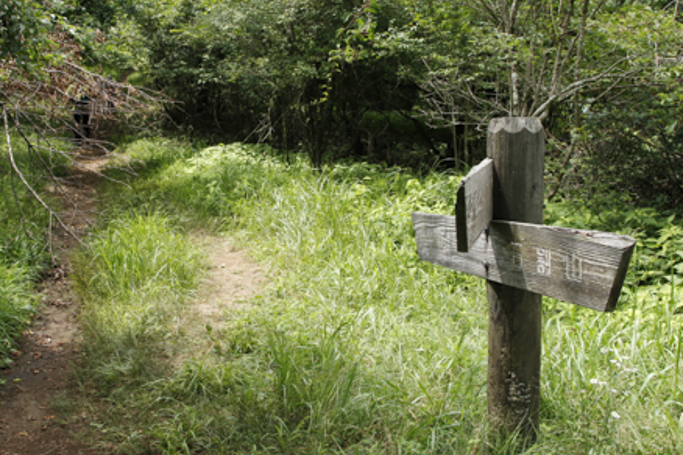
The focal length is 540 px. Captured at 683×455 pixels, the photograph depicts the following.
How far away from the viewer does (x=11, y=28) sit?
9.52 ft

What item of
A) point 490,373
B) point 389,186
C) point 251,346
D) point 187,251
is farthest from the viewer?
point 389,186

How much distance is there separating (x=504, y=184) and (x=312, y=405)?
177 cm

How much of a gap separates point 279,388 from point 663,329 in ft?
7.97

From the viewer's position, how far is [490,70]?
6589 mm

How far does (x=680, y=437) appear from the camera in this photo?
2.54 metres

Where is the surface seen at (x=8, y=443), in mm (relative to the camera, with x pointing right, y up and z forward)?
(-2003, -1295, 3243)

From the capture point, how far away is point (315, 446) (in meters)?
2.90

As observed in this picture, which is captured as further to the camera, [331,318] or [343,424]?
[331,318]

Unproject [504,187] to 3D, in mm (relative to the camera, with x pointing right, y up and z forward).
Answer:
(625, 155, 2090)

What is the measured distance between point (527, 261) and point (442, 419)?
1241 mm

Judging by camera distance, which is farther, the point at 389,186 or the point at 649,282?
the point at 389,186

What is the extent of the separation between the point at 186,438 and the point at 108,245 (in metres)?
3.03

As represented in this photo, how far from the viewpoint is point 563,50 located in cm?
586

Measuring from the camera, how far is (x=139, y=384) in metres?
3.70

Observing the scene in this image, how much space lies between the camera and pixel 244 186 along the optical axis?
7615 millimetres

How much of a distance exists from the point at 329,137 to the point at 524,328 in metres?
8.77

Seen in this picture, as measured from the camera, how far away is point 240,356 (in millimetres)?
3920

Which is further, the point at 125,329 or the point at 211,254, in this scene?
the point at 211,254

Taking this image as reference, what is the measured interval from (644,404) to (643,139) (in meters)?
3.00

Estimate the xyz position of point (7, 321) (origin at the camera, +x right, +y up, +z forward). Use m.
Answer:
(-2.73, -0.77, 4.35)

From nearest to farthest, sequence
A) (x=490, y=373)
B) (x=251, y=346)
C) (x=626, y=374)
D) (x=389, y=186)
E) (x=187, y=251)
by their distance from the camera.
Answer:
(x=490, y=373) < (x=626, y=374) < (x=251, y=346) < (x=187, y=251) < (x=389, y=186)

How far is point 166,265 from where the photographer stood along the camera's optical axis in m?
5.27
